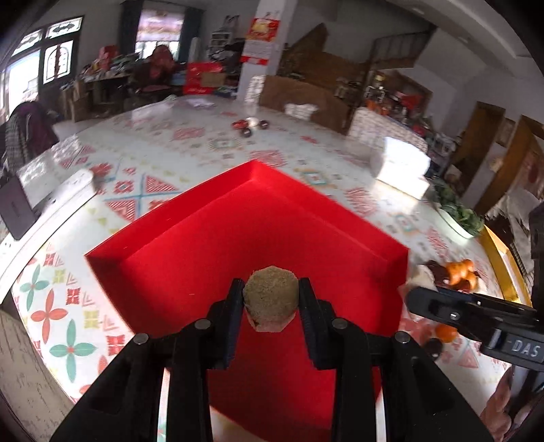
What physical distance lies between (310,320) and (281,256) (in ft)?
0.398

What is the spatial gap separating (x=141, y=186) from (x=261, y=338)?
9.18 inches

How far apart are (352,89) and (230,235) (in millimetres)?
3635

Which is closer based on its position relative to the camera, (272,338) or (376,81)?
(272,338)

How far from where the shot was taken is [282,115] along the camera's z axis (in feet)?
2.127

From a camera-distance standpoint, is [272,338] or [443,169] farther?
[443,169]

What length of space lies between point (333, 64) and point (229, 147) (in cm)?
414.9

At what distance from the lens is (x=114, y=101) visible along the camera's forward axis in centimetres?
224.4

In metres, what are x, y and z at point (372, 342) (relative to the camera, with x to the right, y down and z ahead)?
(0.040, 0.045, 0.067)

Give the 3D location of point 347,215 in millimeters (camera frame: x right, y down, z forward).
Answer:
(90, -17, 237)

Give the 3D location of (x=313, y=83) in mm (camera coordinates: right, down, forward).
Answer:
(741, -2525, 2947)

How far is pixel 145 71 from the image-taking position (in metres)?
2.034

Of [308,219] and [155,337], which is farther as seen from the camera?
[308,219]

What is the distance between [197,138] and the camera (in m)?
0.362

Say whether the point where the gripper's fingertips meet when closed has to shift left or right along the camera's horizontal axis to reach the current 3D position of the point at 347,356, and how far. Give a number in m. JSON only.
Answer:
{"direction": "right", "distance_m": 0.026}

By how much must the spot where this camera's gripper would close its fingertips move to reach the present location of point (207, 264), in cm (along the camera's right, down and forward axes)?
(-5.6, -0.4, 4.5)

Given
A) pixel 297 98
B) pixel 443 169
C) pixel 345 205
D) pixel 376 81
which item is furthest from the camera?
pixel 443 169

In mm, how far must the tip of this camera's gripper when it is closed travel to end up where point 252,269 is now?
56

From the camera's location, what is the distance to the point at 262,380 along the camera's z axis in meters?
0.117

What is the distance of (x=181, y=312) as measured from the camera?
13.9cm

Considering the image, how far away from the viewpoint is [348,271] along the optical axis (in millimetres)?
207

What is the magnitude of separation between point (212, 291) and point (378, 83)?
3.116m

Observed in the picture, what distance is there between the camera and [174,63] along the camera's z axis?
221.0 cm

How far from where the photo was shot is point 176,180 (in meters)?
0.256

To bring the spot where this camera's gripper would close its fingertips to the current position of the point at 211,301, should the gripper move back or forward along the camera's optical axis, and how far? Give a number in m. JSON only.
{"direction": "forward", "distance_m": 0.022}

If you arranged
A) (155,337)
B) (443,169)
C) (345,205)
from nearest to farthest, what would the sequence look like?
(155,337), (345,205), (443,169)

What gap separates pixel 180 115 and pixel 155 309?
518 millimetres
